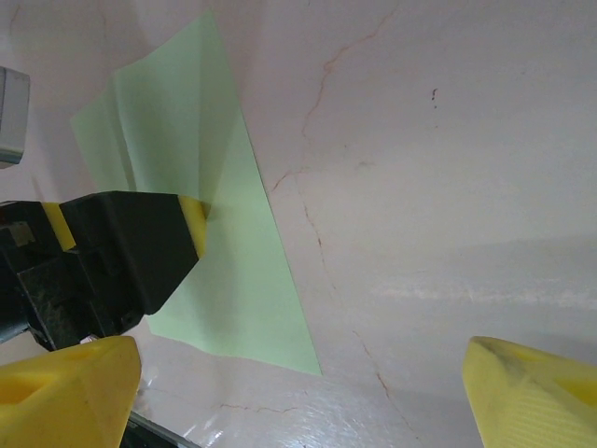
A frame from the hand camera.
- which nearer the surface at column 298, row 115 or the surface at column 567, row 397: The surface at column 567, row 397.
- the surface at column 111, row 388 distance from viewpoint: 8 centimeters.
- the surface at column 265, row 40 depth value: 15 centimeters.
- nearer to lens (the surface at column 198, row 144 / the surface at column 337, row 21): The surface at column 337, row 21.
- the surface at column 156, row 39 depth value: 20 centimeters.
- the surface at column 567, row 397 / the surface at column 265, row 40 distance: 15 centimeters.
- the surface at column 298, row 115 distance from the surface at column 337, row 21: 4 centimeters.
